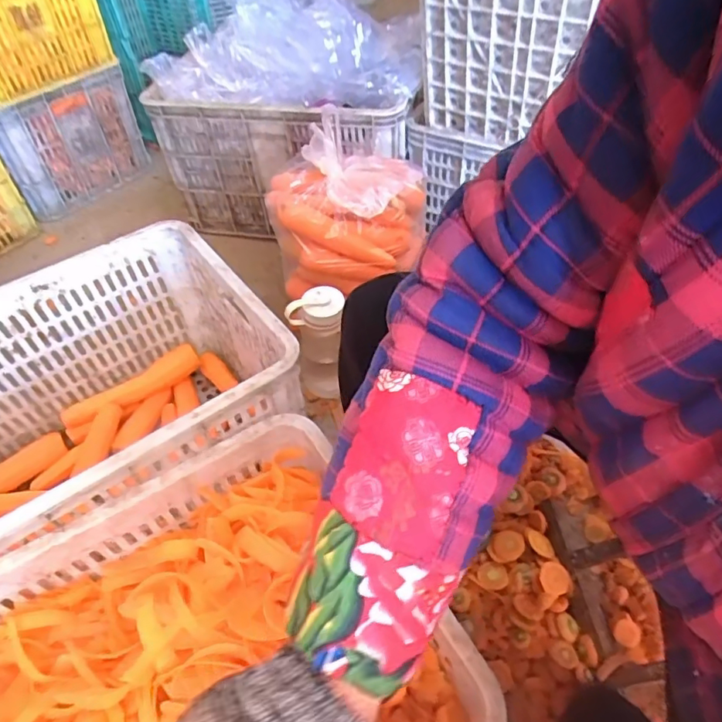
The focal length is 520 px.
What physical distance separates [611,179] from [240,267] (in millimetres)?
1130

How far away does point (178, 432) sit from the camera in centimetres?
52.6

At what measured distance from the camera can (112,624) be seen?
515mm

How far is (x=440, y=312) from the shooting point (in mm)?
266

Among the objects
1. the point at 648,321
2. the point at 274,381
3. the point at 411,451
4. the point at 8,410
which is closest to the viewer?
the point at 648,321

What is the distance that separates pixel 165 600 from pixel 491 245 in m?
0.431

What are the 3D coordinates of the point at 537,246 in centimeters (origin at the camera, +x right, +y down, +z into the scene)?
(8.0, -5.2, 23.4)

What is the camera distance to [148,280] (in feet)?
2.559

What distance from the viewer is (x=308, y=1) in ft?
3.501

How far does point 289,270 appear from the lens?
36.27 inches

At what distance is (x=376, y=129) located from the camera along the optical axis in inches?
36.72

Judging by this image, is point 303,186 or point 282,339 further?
point 303,186

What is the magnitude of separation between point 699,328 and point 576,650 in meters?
0.596

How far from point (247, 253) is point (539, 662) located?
39.10 inches

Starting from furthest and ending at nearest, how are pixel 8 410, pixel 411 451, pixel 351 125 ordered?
pixel 351 125 → pixel 8 410 → pixel 411 451

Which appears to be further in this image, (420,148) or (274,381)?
(420,148)

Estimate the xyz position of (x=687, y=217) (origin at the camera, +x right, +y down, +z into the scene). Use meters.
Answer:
(0.107, -0.047, 0.170)

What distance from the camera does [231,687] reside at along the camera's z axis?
9.58 inches

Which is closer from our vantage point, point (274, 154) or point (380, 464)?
point (380, 464)

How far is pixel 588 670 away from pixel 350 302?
525 mm

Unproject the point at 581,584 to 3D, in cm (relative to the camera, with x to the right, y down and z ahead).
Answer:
(28.6, 29.0, 67.5)

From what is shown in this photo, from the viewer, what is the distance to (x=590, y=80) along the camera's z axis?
0.661 ft

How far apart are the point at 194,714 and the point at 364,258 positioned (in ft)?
2.238
